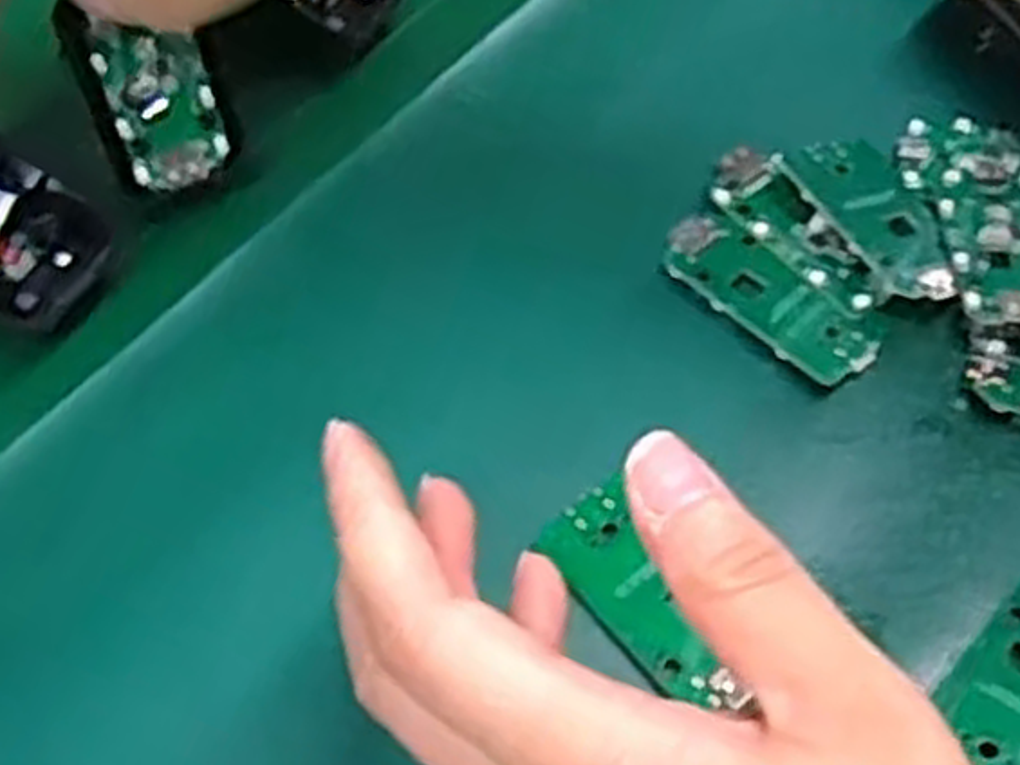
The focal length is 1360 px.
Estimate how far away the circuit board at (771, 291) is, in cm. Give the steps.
Edges: (679, 224), (871, 367)
Physical span ~ 6.6 cm
Span in pixels = sqrt((871 - 679)**2 + (367 - 224)**2) = 239 px
Depth = focal length * physical span / span in pixels = 1360 * 6.6 / 239 = 37.6 cm
